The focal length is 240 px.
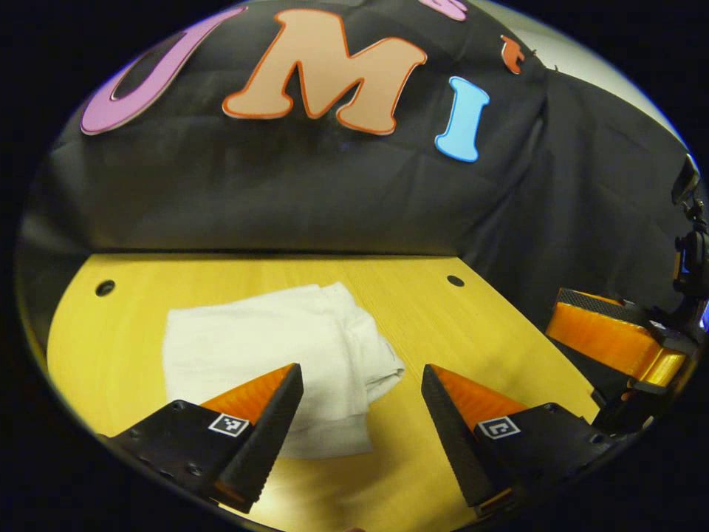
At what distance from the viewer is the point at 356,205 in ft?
1.29

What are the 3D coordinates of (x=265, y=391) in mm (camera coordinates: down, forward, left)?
(72, 99, 46)

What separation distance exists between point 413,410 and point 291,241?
345 mm

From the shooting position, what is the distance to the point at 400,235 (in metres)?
0.47

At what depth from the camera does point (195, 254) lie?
14.77 inches

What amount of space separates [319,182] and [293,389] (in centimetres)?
32.3

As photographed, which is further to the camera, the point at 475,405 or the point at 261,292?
the point at 261,292

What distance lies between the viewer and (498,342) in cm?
31.0

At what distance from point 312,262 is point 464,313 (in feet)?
0.97

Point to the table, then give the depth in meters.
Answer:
(485, 325), 0.346 meters

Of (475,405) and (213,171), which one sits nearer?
(475,405)

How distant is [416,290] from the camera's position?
416mm

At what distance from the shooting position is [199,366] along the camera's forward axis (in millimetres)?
176

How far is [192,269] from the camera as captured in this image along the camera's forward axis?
0.34m

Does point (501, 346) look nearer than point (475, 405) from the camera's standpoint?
No

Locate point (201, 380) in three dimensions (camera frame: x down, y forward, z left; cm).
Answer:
(12.0, 16.2, 14.6)

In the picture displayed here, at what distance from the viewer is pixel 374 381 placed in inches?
8.91

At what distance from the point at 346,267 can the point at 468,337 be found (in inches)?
10.12
